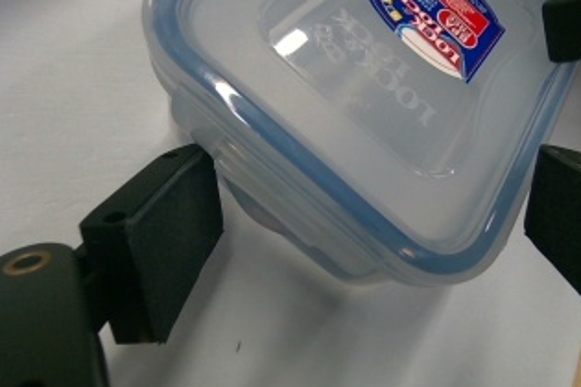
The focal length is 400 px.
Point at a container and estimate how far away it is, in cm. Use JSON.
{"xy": [353, 111], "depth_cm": 7.9}
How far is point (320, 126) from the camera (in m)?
0.075
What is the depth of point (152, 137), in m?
0.119
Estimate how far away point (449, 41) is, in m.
0.105
